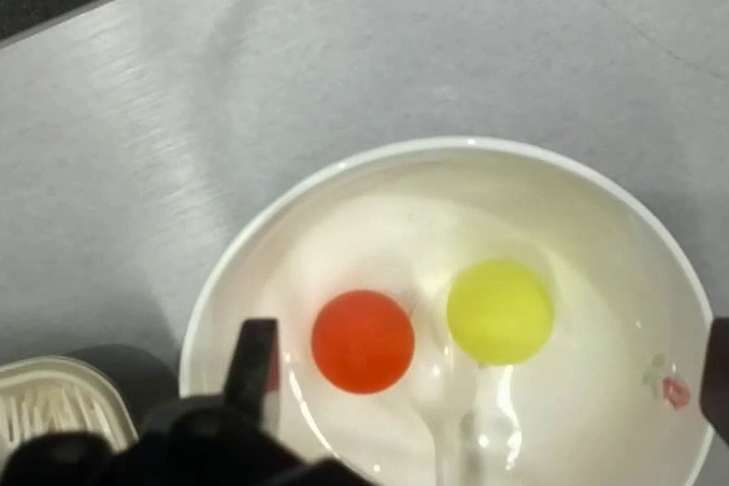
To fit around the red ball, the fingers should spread 4 centimetres.
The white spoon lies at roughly 31 centimetres from the camera.
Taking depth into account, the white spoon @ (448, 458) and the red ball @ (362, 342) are 6 centimetres apart.
